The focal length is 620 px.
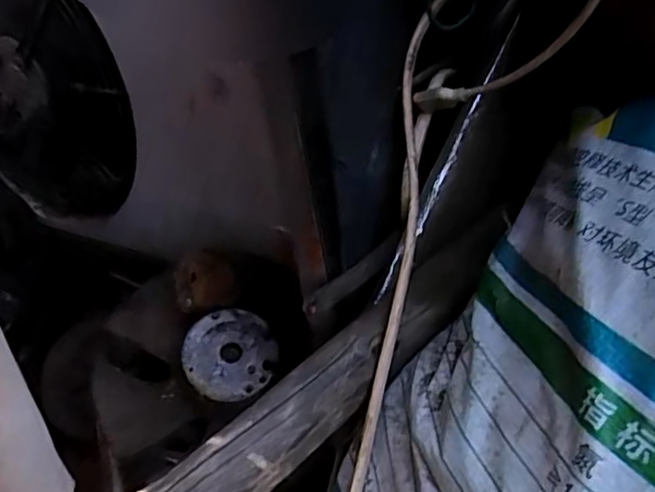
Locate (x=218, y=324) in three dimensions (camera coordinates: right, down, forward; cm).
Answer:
(-7.6, 5.5, 43.7)

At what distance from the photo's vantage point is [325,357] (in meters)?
0.30

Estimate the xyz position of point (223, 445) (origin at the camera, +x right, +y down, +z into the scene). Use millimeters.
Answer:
(-44, 85, 265)

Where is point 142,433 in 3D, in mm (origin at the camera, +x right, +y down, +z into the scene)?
(-127, 129, 427)

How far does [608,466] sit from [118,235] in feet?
1.91

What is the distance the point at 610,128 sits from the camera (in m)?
0.26

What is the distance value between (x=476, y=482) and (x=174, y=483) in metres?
0.12

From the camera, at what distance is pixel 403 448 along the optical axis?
0.920ft

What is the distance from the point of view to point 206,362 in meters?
0.42

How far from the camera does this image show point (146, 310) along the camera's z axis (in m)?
0.46

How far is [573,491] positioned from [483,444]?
1.67 inches

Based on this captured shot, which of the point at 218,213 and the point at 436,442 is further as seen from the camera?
the point at 218,213

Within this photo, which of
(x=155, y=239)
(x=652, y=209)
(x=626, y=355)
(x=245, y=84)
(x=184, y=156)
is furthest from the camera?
(x=155, y=239)

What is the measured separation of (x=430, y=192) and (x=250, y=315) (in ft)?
0.54

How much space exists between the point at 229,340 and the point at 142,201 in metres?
0.27

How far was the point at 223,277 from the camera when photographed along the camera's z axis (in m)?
0.44

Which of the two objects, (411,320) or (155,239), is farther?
(155,239)

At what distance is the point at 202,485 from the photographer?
0.825ft

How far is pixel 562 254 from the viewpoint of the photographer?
0.24 meters

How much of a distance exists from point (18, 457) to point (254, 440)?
0.527 feet

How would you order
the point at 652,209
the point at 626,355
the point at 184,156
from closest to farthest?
the point at 626,355 → the point at 652,209 → the point at 184,156

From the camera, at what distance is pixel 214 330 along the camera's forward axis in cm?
43.5

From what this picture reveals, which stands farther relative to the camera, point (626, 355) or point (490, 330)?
point (490, 330)
